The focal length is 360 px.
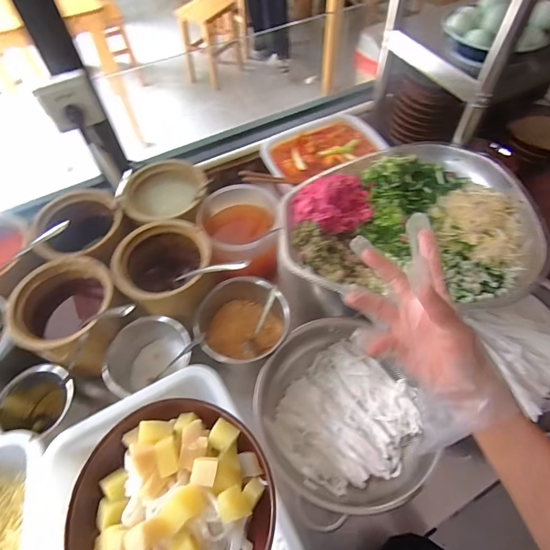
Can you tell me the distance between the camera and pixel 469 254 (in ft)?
2.073

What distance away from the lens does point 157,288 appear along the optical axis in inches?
27.19

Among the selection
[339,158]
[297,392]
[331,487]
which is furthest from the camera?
[339,158]

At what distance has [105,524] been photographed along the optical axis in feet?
1.083

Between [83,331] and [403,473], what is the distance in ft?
1.735

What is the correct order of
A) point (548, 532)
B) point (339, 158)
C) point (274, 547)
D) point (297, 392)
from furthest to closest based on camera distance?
point (339, 158) → point (297, 392) → point (274, 547) → point (548, 532)

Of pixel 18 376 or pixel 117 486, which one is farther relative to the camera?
pixel 18 376

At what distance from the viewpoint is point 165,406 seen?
0.374m

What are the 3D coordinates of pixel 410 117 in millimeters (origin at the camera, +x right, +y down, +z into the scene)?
(337, -391, 903)

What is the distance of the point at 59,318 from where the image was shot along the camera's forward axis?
1.076m

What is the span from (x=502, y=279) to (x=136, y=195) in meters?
0.672

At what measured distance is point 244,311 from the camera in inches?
27.82

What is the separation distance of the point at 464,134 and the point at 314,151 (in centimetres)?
33.0

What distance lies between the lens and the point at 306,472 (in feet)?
1.842

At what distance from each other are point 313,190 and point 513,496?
0.542 meters

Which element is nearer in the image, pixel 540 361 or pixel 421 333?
pixel 421 333

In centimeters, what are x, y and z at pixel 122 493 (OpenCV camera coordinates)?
(-14.5, 20.7, 34.5)

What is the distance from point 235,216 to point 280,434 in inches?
17.70

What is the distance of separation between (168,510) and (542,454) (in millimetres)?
323

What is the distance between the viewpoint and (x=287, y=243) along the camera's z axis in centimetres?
66.2

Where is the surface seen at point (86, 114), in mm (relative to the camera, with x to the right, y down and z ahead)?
(-337, -288, 650)

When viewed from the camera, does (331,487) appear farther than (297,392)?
No

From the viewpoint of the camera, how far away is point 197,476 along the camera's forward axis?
1.068ft
